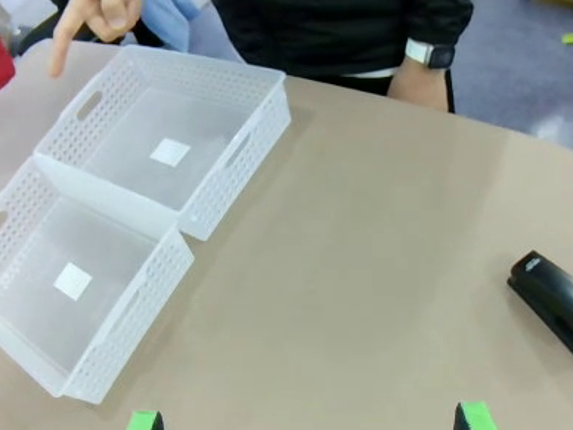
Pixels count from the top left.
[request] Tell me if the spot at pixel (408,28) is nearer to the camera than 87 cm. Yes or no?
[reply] yes
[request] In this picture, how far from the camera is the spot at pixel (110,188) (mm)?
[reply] 585 mm
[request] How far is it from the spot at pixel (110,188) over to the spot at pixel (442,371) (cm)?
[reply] 40.1 cm
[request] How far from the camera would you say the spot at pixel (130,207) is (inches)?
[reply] 23.0 in
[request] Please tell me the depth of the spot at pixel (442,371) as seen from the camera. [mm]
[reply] 450 mm
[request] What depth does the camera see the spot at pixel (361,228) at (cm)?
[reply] 55.5 cm
